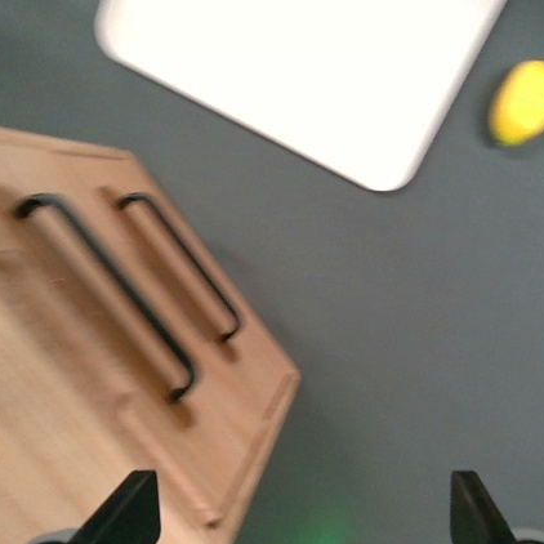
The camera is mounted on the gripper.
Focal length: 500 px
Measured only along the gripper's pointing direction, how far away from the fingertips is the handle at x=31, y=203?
~179 mm
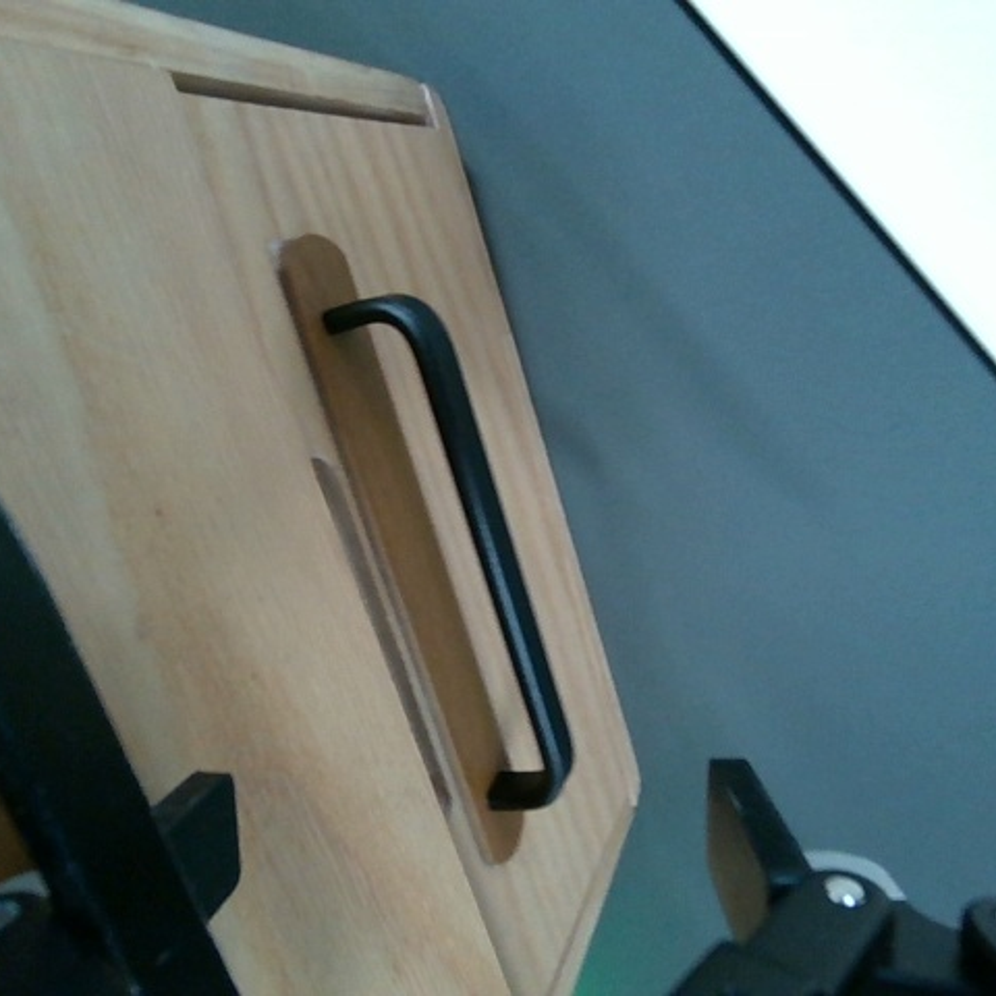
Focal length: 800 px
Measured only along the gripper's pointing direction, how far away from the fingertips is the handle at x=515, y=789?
~104 mm
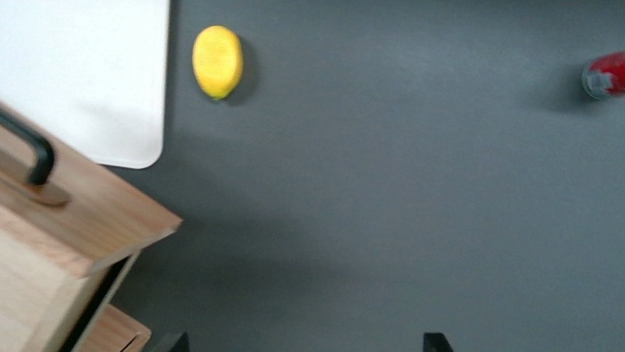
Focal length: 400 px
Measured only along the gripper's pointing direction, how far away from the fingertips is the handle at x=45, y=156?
~121 mm
